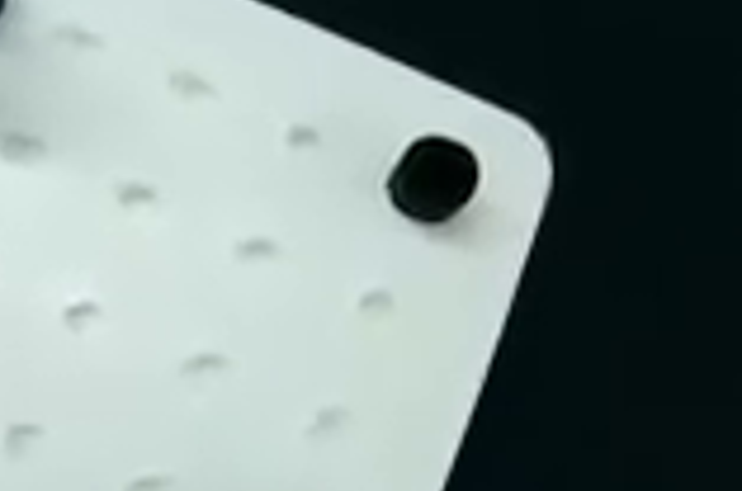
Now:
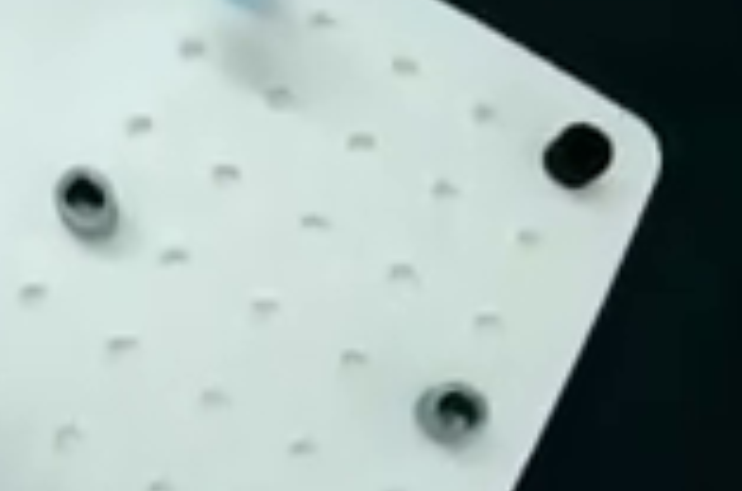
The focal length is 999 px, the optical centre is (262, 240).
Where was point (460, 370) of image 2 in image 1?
[297, 488]
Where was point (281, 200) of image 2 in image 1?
[37, 288]
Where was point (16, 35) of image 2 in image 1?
out of view
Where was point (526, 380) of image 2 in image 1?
[389, 490]
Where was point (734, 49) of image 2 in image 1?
[637, 9]
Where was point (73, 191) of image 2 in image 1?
out of view
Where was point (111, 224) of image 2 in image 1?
out of view
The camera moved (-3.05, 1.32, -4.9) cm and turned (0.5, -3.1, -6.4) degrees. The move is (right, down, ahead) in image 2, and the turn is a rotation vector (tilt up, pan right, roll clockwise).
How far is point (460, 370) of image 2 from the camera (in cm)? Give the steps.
In image 1: (297, 488)
Lens distortion: small
Corrected for the turn = (297, 488) rotated by (-0.5, 3.1, 6.4) degrees = (323, 503)
Disparity in x = 323 - 460 = -137 px
Pixels from centre = 323 - 262 = 61 px
Depth = (focal length * move right - pixels from centre * move ahead) / disparity = (999 * (-3.05) - 61 * (-4.9)) / (-137) = (-3046.95 - (-298.9)) / (-137) = -2748.05 / (-137) = 20.1 cm
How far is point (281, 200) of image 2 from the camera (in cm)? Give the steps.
In image 1: (37, 288)
Lens distortion: small
Corrected for the turn = (37, 288) rotated by (-0.5, 3.1, 6.4) degrees = (89, 274)
Disparity in x = 89 - 281 = -192 px
Pixels from centre = 89 - 262 = -173 px
Depth = (focal length * move right - pixels from centre * move ahead) / disparity = (999 * (-3.05) - (-173) * (-4.9)) / (-192) = (-3046.95 - 847.7) / (-192) = -3894.65 / (-192) = 20.3 cm
